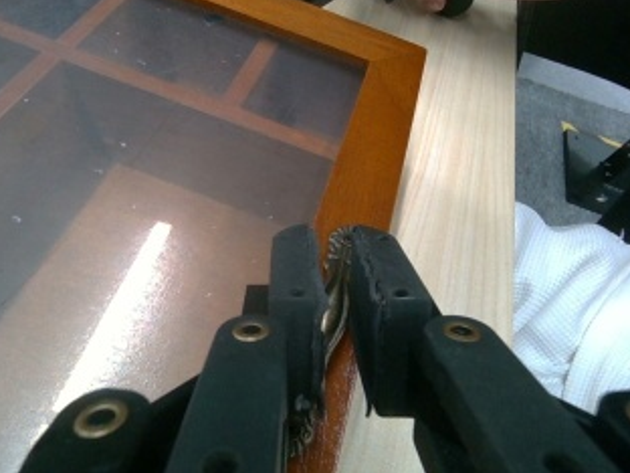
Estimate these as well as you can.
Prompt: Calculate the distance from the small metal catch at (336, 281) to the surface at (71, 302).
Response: Approximately 8.5 cm

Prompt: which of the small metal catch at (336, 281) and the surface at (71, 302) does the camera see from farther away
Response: The surface at (71, 302)

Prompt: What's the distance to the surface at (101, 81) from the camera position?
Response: Approximately 17.6 cm

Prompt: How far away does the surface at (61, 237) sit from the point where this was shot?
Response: Approximately 14.4 cm

